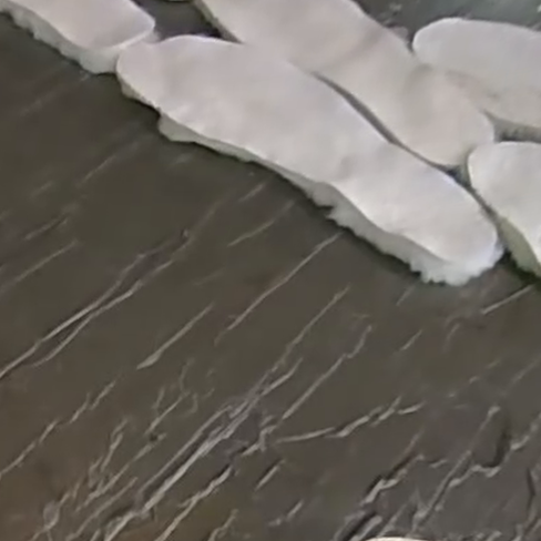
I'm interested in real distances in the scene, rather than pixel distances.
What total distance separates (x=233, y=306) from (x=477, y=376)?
0.131 meters

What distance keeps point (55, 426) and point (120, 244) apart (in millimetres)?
125

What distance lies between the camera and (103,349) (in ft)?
1.362

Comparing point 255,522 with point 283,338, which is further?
point 283,338

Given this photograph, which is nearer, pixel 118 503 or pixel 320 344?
pixel 118 503

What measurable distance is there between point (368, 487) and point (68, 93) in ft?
1.109

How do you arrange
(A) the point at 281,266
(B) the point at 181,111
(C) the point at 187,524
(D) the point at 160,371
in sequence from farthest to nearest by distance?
1. (B) the point at 181,111
2. (A) the point at 281,266
3. (D) the point at 160,371
4. (C) the point at 187,524

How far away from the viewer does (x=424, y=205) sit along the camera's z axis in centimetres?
47.5

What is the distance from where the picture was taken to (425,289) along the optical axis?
1.503 feet

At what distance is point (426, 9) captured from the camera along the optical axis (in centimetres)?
63.1

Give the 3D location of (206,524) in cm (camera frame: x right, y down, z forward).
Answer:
(-2.9, 11.5, 35.9)

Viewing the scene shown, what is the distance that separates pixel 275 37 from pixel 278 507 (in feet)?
1.140

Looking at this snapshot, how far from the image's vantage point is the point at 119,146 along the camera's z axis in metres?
0.525

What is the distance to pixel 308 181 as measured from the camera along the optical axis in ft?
1.613

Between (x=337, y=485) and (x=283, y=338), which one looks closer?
(x=337, y=485)

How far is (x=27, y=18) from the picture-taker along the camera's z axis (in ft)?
1.927

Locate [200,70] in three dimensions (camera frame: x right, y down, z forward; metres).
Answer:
(-0.048, -0.133, 0.542)

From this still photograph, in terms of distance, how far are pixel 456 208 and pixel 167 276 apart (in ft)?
0.556

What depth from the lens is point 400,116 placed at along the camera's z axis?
52.9cm

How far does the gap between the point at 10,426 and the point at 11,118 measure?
0.240 m

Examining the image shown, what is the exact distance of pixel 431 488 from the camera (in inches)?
14.94

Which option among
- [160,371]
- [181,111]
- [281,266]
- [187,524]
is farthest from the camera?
[181,111]

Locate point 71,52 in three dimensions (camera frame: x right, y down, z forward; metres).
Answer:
(-0.143, -0.156, 0.570)
